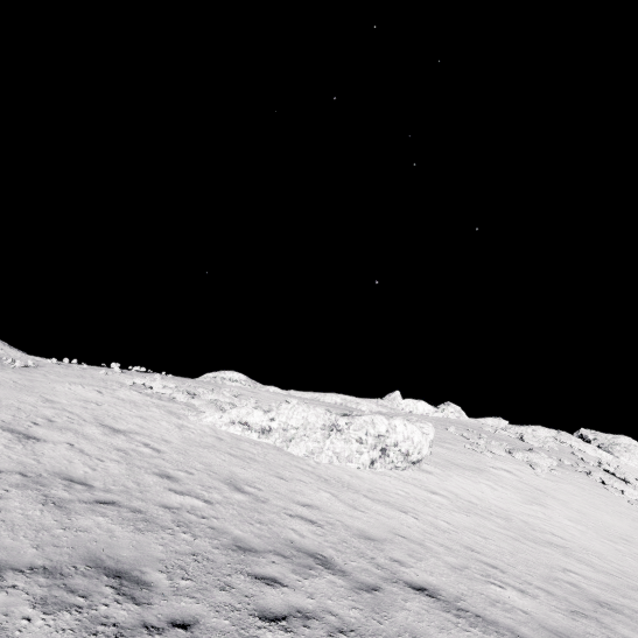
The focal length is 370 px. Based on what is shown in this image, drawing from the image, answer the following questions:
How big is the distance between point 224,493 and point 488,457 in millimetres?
22028

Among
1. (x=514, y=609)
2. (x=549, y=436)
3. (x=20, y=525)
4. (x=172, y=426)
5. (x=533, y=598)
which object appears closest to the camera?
(x=20, y=525)

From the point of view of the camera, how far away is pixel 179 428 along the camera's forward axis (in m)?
15.9

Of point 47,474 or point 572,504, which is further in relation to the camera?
point 572,504

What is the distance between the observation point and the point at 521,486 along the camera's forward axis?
71.2 feet

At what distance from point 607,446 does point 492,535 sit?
74.5 m

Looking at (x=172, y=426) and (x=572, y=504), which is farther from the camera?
(x=572, y=504)

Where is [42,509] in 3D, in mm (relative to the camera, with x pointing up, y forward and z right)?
(-3519, 6744, -5025)

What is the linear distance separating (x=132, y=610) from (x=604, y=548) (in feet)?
65.7

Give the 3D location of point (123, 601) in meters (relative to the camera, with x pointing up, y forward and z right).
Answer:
(-3.73, 4.77, -2.56)

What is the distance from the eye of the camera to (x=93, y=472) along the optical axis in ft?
30.3

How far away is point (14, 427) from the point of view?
36.0 feet

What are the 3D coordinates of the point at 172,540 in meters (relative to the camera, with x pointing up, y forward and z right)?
(-4.20, 6.86, -2.74)

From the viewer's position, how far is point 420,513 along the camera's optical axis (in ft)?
44.7

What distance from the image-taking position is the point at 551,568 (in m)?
11.9

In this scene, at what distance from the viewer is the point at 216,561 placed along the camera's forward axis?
651cm

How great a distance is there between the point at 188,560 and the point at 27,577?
7.64 feet

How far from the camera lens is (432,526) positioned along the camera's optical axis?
41.3 ft

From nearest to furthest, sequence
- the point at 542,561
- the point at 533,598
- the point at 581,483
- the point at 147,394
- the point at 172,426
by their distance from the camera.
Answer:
1. the point at 533,598
2. the point at 542,561
3. the point at 172,426
4. the point at 147,394
5. the point at 581,483

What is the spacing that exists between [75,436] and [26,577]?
25.8ft

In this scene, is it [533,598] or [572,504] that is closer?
[533,598]

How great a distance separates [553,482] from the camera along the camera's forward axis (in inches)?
965

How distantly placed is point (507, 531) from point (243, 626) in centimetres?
1384
